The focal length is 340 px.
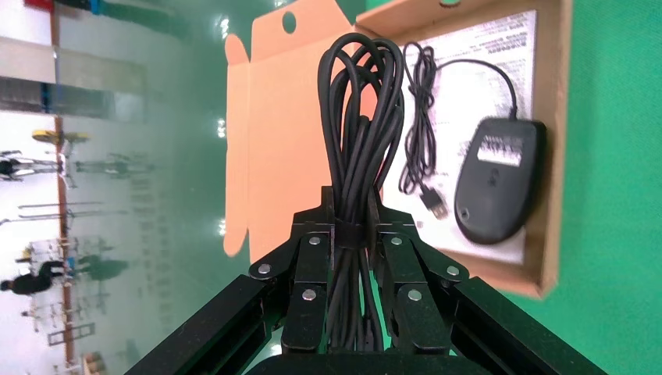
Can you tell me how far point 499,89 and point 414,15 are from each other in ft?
0.329

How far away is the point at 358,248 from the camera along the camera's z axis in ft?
0.506

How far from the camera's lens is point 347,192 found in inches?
6.00

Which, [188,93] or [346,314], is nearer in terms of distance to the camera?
[346,314]

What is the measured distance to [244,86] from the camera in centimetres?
47.0

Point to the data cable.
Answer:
(360,117)

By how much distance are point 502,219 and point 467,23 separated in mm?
169

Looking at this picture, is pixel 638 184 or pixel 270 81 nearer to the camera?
pixel 638 184

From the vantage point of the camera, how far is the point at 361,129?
0.151 m

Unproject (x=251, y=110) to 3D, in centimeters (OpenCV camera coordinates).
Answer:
(-10.8, -11.0, 46.0)

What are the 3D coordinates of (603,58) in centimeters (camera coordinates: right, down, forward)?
(18.8, -9.2, 23.3)

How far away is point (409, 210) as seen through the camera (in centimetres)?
34.3

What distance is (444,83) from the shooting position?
0.308m

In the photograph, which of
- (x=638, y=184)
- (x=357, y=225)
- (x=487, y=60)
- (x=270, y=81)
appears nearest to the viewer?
(x=357, y=225)

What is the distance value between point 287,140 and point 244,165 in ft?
0.316

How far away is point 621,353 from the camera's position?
0.235 metres

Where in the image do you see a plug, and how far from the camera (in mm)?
[435, 205], 322 mm

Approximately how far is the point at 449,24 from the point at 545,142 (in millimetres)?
134

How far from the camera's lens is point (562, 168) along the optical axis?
25.1cm
